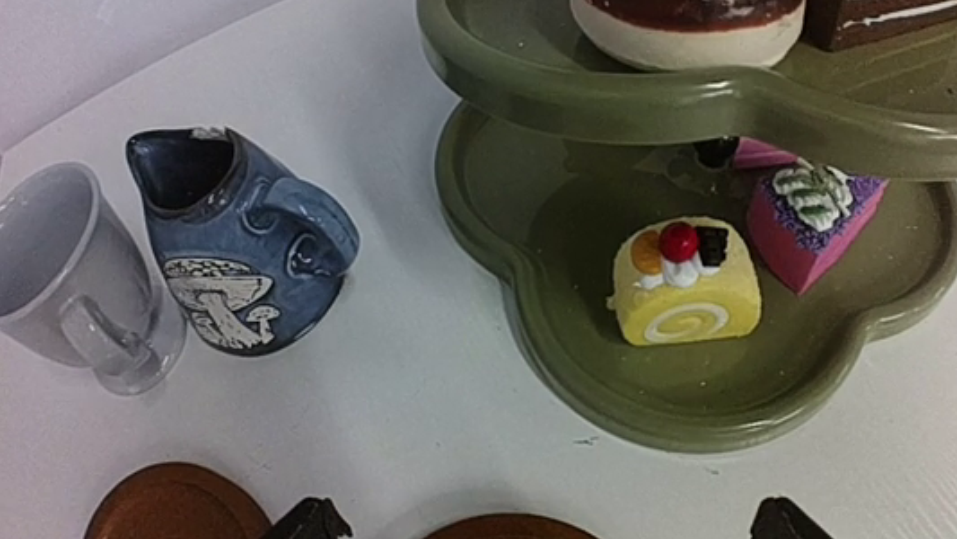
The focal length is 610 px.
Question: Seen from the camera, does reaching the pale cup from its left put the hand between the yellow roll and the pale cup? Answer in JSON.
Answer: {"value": "no"}

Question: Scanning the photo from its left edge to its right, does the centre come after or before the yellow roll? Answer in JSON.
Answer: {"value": "before"}

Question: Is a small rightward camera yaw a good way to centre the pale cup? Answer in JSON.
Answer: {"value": "no"}

